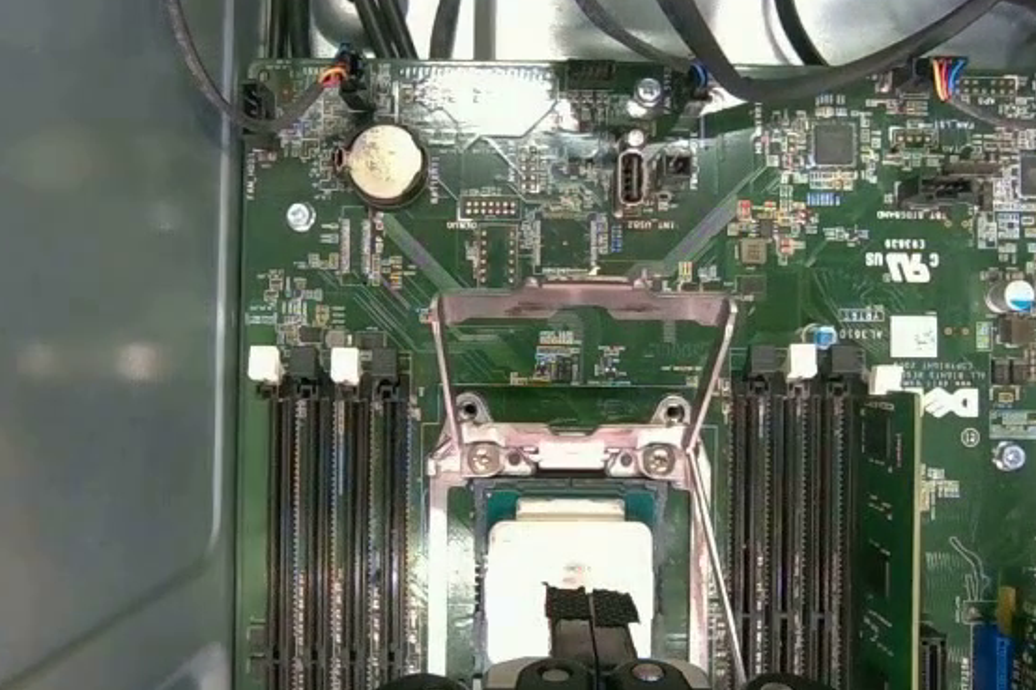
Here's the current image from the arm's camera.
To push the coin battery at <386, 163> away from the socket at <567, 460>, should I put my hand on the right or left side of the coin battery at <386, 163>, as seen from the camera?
right

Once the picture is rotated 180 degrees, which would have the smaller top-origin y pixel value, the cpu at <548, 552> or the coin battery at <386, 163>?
the cpu

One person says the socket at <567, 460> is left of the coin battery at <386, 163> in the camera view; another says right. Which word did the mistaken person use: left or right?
left

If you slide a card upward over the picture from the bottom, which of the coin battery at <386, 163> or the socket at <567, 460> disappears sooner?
the socket

